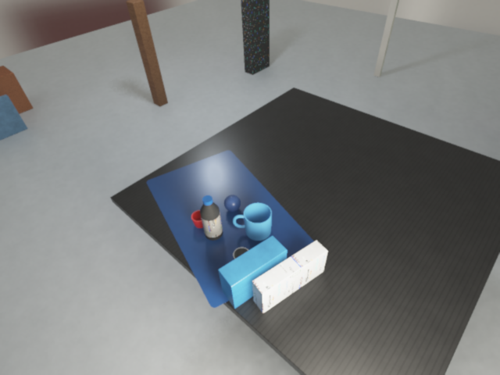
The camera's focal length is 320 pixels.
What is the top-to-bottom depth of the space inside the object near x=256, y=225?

0.08 metres

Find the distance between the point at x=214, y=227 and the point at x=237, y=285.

0.24 metres

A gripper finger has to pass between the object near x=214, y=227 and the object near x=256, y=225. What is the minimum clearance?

0.04 metres

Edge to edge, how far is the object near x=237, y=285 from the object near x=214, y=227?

0.17 metres

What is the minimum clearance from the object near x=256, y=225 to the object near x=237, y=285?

0.08 metres

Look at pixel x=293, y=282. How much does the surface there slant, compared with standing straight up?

0 degrees

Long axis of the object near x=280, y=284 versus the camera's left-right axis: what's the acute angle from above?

34 degrees

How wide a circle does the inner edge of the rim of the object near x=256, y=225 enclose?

0.08 metres

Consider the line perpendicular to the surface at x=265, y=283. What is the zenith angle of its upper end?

0 degrees

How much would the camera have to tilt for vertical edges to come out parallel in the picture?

43 degrees

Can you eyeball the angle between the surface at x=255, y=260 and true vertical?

90 degrees

